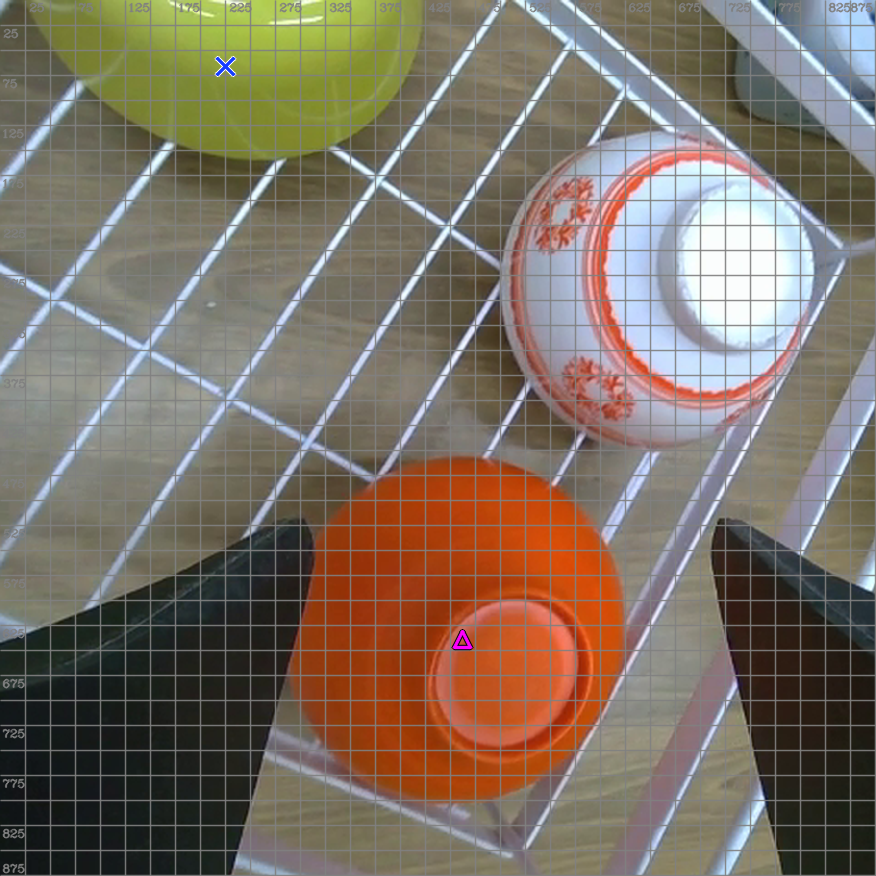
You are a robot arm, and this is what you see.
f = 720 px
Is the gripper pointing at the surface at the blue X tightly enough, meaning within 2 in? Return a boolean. False
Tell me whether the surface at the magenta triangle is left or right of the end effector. Left
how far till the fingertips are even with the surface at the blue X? 4.3 in
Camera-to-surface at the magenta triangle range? 7.3 in
